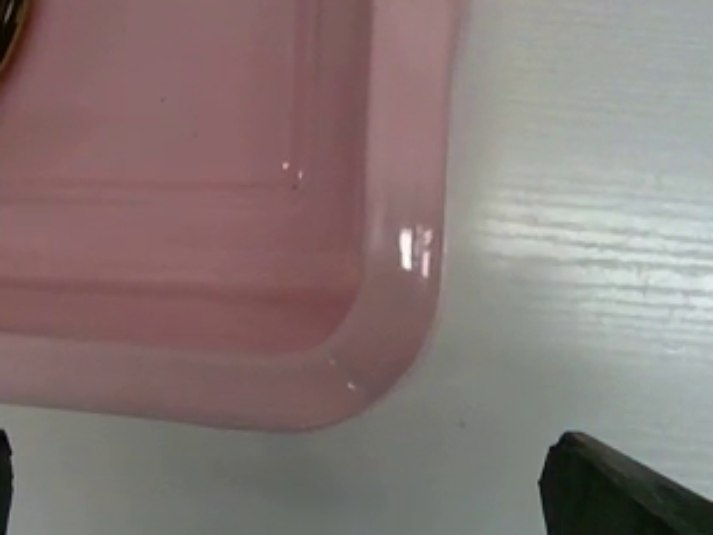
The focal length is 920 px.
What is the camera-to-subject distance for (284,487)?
317mm

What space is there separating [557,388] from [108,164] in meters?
0.17

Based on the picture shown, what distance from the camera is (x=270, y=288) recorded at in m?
0.32

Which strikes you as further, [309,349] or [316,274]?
[316,274]

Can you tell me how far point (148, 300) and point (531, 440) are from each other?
0.14m

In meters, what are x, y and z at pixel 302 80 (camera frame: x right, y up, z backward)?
(-0.019, 0.064, -0.319)

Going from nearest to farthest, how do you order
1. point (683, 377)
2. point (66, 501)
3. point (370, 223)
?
point (370, 223), point (683, 377), point (66, 501)

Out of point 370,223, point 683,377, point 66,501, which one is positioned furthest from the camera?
point 66,501

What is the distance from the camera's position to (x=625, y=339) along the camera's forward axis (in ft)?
0.99

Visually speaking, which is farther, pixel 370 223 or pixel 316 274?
pixel 316 274

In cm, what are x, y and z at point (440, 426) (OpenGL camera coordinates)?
(2.8, -5.4, -31.0)

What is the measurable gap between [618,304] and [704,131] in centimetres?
6.1

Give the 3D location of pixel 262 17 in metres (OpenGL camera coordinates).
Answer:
(-0.033, 0.086, -0.322)

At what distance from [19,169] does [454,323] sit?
0.17m

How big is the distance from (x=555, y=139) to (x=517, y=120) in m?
0.01

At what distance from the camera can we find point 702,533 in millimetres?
100

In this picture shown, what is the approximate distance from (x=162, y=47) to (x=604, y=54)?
15.0cm

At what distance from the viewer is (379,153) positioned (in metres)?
0.17

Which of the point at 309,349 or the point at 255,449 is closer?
the point at 309,349

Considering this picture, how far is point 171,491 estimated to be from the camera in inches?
12.71

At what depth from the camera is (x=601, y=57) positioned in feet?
1.00

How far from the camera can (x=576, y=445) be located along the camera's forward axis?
0.14 meters

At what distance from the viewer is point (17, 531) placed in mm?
332
